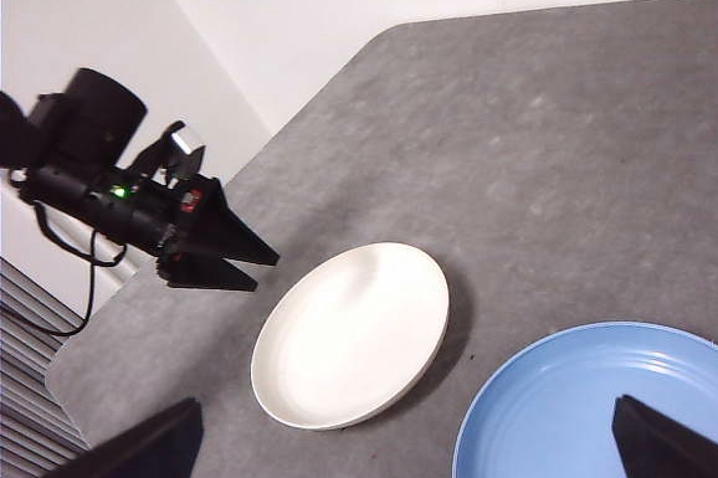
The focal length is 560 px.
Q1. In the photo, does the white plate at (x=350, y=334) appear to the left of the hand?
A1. yes

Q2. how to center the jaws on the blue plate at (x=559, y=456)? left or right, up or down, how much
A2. right: 9.9 cm / down: 16.8 cm

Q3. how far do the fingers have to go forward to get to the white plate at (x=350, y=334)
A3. 36.5 cm

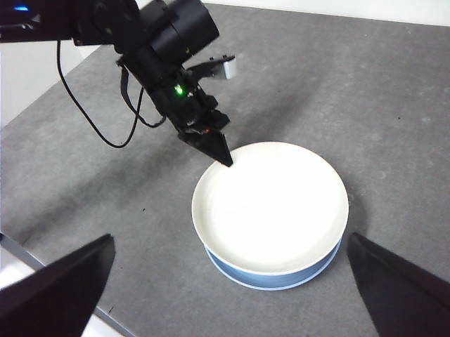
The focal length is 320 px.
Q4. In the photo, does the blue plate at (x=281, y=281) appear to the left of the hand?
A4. no

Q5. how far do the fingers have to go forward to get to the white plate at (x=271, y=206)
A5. 28.0 cm

